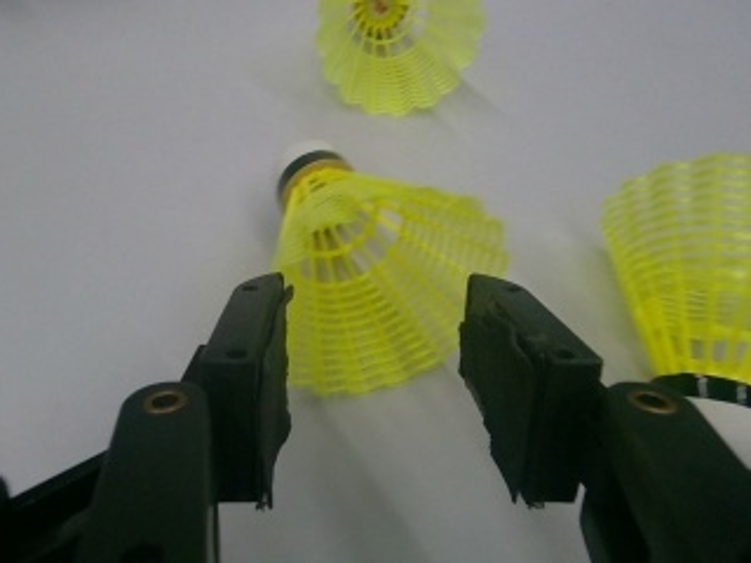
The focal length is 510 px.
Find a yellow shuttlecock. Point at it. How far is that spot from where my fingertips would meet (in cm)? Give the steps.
Where the fingertips would meet: pixel (372, 311), depth ≈ 11.2 cm
Yellow shuttlecock: pixel (397, 45), depth ≈ 21.4 cm
Ahead = object depth − fingertip depth = 21.4 − 11.2 = 10.2 cm
Right of the fingertips ≈ 1.9 cm
Down from the fingertips ≈ -10.6 cm
Total distance = √(ahead² + right² + down²) = √(10.2² + 1.9² + (-10.6)²) = 14.8 cm
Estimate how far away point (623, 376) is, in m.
0.156
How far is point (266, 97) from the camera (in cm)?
21.5
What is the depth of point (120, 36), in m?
0.230
